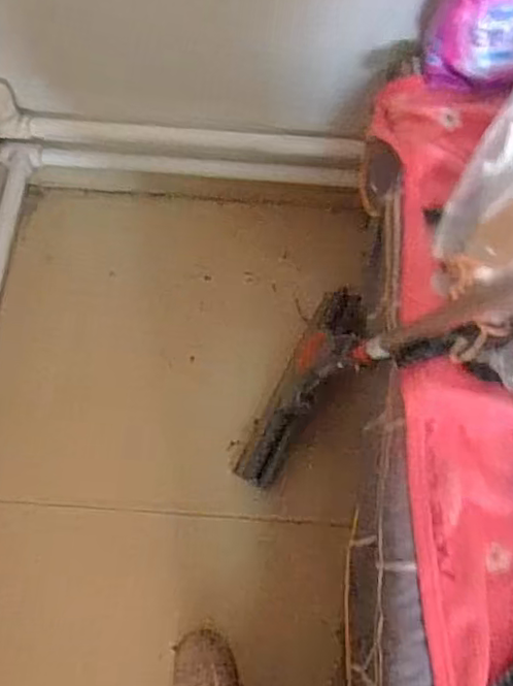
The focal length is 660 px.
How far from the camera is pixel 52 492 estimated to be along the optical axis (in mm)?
1277

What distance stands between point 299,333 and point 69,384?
0.462 metres

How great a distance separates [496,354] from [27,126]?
89.3cm

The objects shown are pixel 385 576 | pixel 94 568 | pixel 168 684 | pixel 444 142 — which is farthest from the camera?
pixel 94 568

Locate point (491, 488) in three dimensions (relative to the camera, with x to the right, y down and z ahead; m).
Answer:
(0.257, 0.158, 0.720)

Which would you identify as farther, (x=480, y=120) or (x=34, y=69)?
(x=34, y=69)

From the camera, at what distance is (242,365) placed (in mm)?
1285

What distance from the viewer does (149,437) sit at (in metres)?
1.295

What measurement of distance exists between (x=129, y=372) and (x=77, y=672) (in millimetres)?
518

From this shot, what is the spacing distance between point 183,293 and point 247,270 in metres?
0.135

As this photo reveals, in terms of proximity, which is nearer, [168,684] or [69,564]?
[168,684]

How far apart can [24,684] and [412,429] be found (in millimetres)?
808

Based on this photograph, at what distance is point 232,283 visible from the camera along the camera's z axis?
51.17 inches

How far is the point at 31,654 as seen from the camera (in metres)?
1.140

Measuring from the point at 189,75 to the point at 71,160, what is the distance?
0.280 metres

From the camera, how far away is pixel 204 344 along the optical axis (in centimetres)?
130.5

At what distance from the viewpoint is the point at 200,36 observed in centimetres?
107.1

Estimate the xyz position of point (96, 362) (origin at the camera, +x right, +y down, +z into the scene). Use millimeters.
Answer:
(-316, 37, 1314)

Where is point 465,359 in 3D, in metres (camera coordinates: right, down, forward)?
(0.239, 0.019, 0.746)

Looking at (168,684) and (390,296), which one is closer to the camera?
(390,296)

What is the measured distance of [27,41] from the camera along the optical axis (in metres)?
1.051

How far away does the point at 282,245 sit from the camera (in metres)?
1.280

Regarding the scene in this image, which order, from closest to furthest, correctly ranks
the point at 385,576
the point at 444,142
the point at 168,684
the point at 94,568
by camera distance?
the point at 385,576 < the point at 444,142 < the point at 168,684 < the point at 94,568
